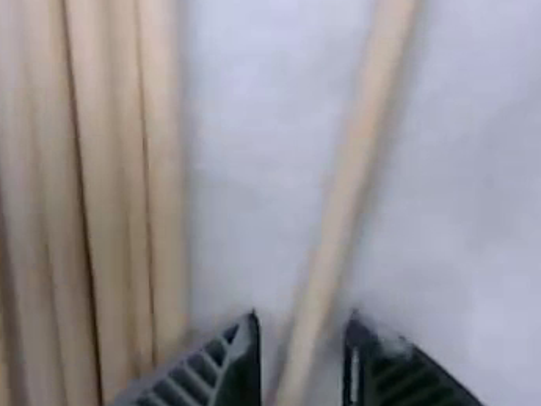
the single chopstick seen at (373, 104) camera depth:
11 cm.
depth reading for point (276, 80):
11 cm.
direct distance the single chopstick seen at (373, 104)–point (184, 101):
3 cm.
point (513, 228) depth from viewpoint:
12 cm.
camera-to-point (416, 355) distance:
11 cm.
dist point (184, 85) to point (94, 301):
4 cm.
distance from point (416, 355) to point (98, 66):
7 cm.
